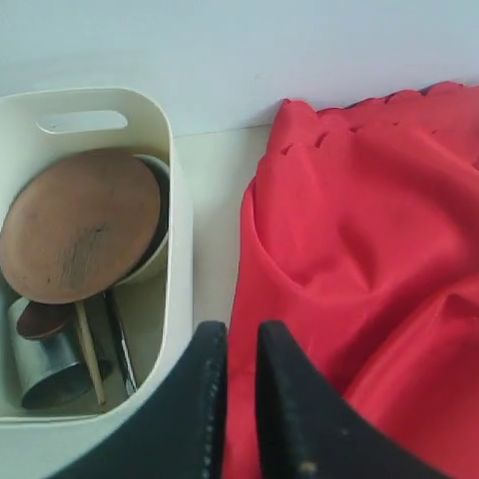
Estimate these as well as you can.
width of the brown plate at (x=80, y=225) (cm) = 15
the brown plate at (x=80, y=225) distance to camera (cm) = 43
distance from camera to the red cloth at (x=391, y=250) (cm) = 42
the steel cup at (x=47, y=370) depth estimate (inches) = 15
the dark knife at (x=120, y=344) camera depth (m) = 0.42
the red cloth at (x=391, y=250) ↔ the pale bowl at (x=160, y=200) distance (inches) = 8
